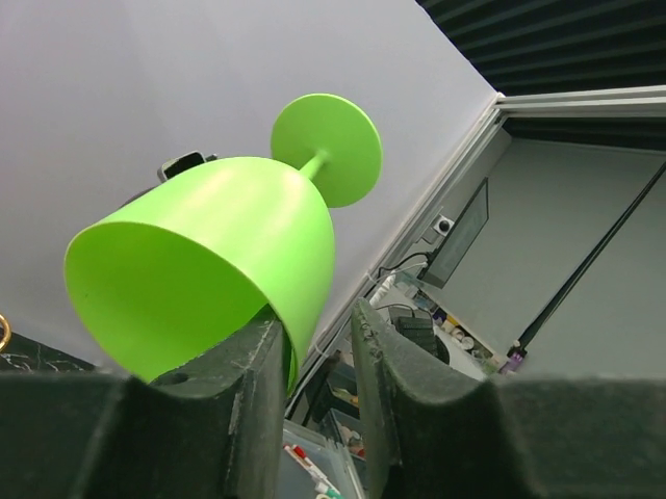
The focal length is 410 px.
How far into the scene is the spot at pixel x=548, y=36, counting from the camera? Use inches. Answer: Around 114.1 in.
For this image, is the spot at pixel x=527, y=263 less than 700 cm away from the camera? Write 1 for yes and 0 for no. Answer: 1
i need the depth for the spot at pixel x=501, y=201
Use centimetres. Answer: Somewhere near 408.1 cm.
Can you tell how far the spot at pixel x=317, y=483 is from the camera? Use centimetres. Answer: Depth: 91.0 cm.
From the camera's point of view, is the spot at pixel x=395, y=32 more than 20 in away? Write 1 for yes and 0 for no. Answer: 1
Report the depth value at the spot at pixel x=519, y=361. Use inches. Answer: 111.0 in or so.
